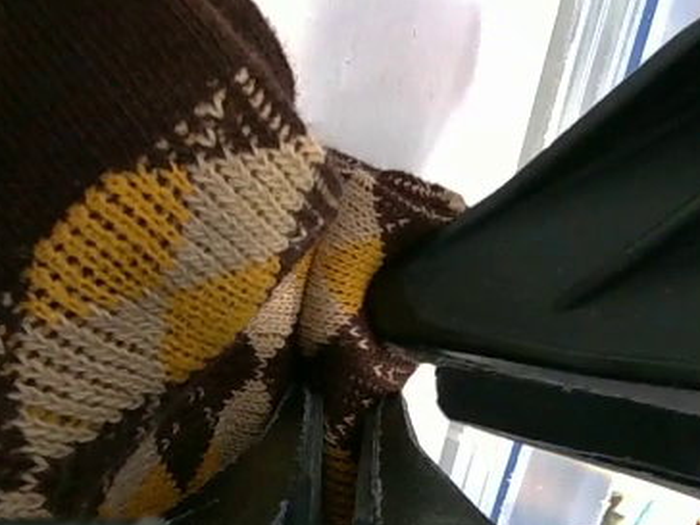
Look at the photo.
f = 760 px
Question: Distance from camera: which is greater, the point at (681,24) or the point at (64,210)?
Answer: My answer is the point at (681,24).

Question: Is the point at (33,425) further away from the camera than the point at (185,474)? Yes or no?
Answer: no

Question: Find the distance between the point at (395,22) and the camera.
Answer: The depth is 14.3 centimeters.

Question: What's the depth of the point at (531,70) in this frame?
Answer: I'd say 20.7 centimeters.

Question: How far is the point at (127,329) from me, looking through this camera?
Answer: The camera is 7.1 centimeters from the point at (127,329).

